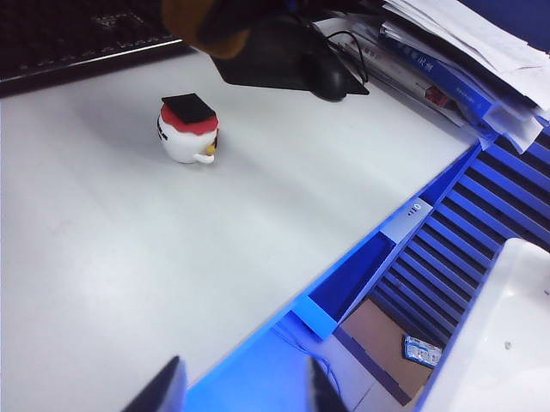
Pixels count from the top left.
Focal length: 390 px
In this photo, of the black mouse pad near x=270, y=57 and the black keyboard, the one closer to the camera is the black keyboard.
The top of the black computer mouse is 1.4 inches above the tabletop.
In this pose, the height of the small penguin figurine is 2.1 inches.
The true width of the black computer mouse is 2.7 inches.
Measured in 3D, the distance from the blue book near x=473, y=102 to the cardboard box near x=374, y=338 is 33.0 inches.
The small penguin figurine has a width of 2.1 inches.
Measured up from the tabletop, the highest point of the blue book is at 2.6 inches.
